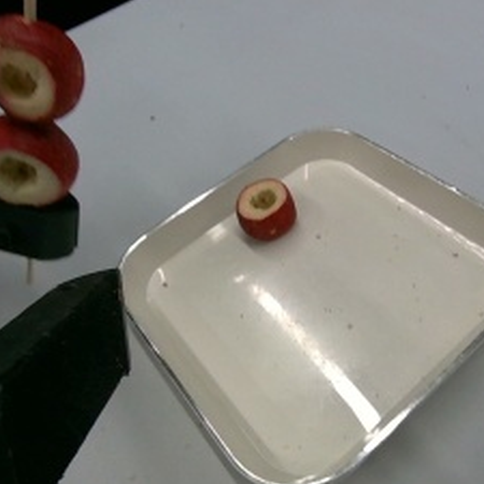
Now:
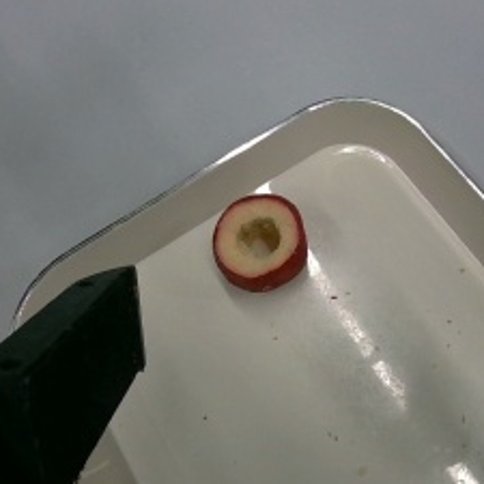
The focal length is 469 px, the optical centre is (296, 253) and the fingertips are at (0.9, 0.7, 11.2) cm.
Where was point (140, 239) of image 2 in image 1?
[188, 231]
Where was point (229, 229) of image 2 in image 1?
[245, 198]
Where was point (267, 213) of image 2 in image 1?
[267, 186]
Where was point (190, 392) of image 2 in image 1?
[229, 303]
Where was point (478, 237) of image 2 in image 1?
[403, 185]
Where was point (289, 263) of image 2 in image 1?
[283, 211]
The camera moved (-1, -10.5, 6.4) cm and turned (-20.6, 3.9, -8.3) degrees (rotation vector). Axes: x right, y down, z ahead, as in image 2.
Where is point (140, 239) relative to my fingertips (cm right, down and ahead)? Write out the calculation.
Same point in image 1: (188, 231)
Lens distortion: small
Corrected for the turn = (188, 231) rotated by (20.6, -3.9, 8.3) degrees = (160, 29)
Shift in y = 29 − 239 = -210 px
Pixels from centre = 29 − 253 = -224 px
Depth = (focal length × move down − pixels from centre × move ahead) / shift = (469 × (-10.5) − (-224) × 6.4) / (-210) = (-4924.5 − (-1433.6)) / (-210) = -3490.9 / (-210) = 16.6 cm
Right of the camera = (x − centre x) × depth / focal length = (140 − 296) × 16.6 / 469 = -5.5 cm
Down from the camera = (y − centre y) × depth / focal length = (239 − 253) × 16.6 / 469 = -0.5 cm
From the fingertips = (right, down, depth) − fingertips = (-5.5, -0.5, 16.6) − (0.9, 0.7, 11.2) = (-6.4, -1.2, 5.4) cm
Is that point where the fingertips would close? no
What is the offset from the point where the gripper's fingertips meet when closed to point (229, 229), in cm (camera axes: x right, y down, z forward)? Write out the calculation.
Same point in image 1: (245, 198)
Lens distortion: small
Corrected for the turn = (245, 198) rotated by (20.6, -3.9, 8.3) degrees = (227, -1)
Shift in y = -1 − 229 = -230 px
Pixels from centre = -1 − 253 = -254 px
Depth = (focal length × move down − pixels from centre × move ahead) / shift = (469 × (-10.5) − (-254) × 6.4) / (-230) = (-4924.5 − (-1625.6)) / (-230) = -3298.9 / (-230) = 14.3 cm
Right of the camera = (x − centre x) × depth / focal length = (229 − 296) × 14.3 / 469 = -2.0 cm
Down from the camera = (y − centre y) × depth / focal length = (229 − 253) × 14.3 / 469 = -0.7 cm
From the fingertips = (right, down, depth) − fingertips = (-2.0, -0.7, 14.3) − (0.9, 0.7, 11.2) = (-2.9, -1.4, 3.1) cm
Is that point where the fingertips would close? no
